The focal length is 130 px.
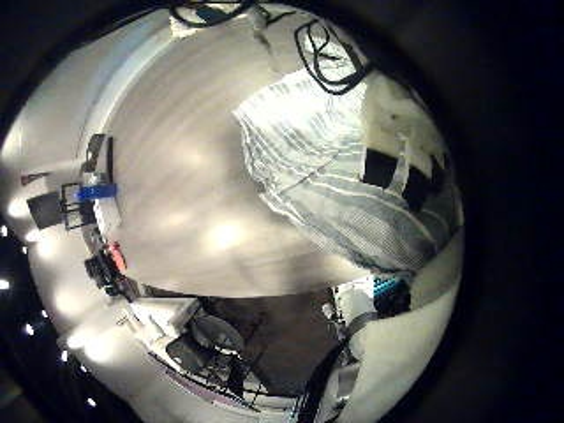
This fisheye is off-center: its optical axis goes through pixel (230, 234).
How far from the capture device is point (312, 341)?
1.13 m

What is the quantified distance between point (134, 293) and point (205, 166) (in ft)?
12.84

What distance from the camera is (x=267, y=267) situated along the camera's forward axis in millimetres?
307

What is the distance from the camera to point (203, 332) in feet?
3.75

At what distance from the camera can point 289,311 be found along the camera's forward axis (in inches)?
46.00

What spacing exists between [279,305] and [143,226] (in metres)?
1.36

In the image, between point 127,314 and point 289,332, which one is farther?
point 127,314

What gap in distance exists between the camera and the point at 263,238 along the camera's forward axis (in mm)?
293

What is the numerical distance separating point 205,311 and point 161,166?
6.166ft

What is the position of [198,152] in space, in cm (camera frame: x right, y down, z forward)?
(-8.1, -21.5, 30.5)

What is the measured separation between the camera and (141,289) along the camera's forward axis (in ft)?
7.10

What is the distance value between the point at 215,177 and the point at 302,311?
4.732 ft

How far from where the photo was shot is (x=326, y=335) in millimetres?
1035

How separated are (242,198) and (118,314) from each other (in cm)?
473.9

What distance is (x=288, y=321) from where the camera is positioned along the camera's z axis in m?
1.21

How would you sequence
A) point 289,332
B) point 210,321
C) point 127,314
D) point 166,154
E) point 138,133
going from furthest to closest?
point 127,314, point 289,332, point 210,321, point 138,133, point 166,154

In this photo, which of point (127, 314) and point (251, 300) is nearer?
point (251, 300)

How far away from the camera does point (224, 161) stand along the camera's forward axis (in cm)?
28.3

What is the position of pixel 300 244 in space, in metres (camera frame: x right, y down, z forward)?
(0.151, 0.020, 0.260)

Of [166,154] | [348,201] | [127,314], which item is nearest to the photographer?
[348,201]

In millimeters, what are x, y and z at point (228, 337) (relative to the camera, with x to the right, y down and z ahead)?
(-11, 943, 1014)

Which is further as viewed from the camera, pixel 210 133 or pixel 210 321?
pixel 210 321

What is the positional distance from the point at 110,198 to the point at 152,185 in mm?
408
